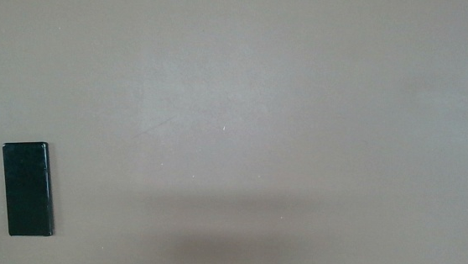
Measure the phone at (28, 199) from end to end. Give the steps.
Physical size ≈ 15.5 cm
Endpoints: (25, 142), (31, 235)
Size in pixels = √((31 − 25)² + (235 − 142)²) = 93 px
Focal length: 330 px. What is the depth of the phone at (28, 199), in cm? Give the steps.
Distance from the camera = focal length × physical size / size in pixels = 330 × 15.5 / 93 = 55.0 cm
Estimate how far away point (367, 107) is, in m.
0.527
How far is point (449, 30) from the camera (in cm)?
51.4
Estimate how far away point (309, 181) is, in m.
0.541
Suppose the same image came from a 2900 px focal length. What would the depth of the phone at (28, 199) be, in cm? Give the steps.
Distance from the camera = focal length × physical size / size in pixels = 2900 × 15.5 / 93 = 483.3 cm
